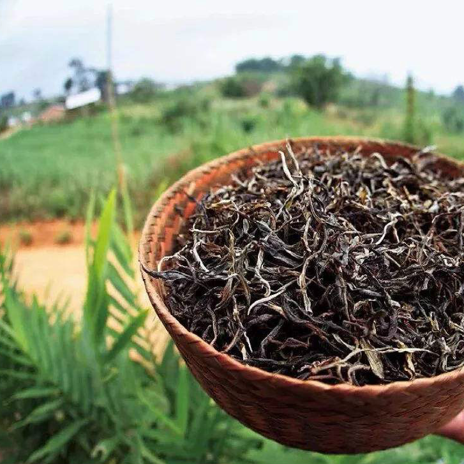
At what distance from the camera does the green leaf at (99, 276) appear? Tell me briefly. The green leaf at (99, 276) has a depth from the camera of 1.79 m.
